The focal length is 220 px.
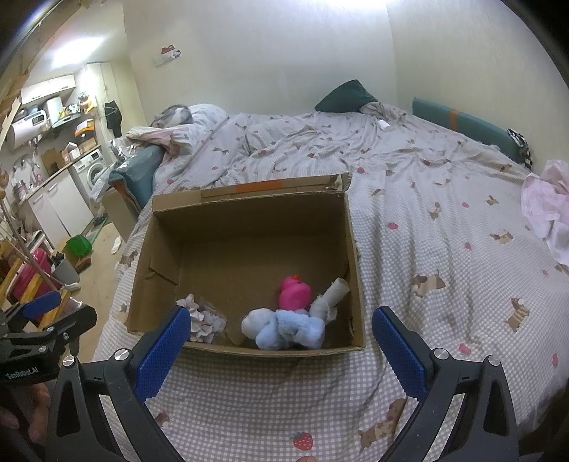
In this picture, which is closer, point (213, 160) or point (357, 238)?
point (357, 238)

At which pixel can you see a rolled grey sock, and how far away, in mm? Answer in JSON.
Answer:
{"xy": [329, 296], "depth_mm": 244}

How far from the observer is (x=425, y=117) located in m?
0.986

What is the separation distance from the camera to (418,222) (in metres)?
0.378

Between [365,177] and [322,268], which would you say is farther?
[365,177]

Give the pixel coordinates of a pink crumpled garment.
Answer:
(548, 209)

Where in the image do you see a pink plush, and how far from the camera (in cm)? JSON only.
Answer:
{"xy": [294, 293], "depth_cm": 27.3}

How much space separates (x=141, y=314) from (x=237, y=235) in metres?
0.196

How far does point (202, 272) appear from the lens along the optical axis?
347mm

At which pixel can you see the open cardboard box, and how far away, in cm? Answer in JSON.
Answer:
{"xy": [249, 227], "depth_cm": 33.0}

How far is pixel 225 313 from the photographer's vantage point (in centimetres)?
30.6

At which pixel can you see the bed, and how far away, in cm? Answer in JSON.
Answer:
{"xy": [427, 231], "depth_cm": 35.7}

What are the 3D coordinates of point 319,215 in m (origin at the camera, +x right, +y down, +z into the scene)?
(0.050, -0.042, 0.298)

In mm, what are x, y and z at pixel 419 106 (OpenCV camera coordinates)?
(897, -919, 1003)

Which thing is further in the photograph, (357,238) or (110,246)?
(110,246)

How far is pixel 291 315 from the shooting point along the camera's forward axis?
21.9cm

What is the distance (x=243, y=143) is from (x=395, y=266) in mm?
887

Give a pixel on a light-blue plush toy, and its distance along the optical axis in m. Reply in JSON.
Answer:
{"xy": [285, 328], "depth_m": 0.215}

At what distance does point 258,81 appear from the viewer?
1.243 metres

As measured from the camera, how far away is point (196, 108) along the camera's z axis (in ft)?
3.439

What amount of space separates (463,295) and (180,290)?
0.462 m

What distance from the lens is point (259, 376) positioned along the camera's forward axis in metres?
0.235

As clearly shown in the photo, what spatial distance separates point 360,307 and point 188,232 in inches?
11.24
